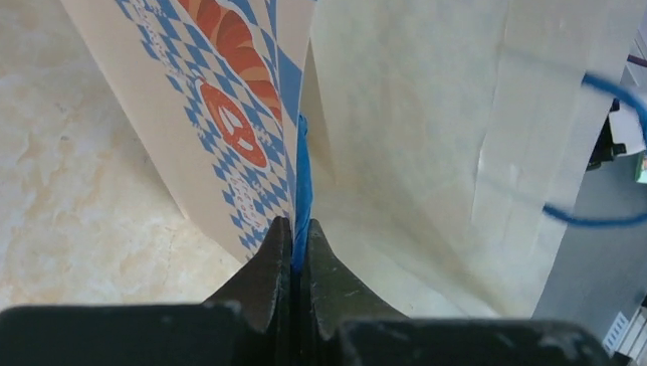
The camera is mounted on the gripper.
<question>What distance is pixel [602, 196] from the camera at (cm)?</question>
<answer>Its depth is about 71.0cm.</answer>
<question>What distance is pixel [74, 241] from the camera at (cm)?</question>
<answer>Its depth is about 37.1cm.</answer>
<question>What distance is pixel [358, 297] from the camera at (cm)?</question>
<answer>Its depth is about 8.4cm.</answer>
